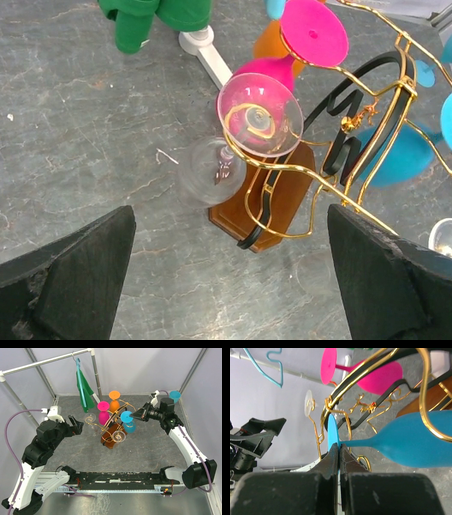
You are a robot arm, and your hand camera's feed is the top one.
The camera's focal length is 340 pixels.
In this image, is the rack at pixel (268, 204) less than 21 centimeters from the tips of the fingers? no
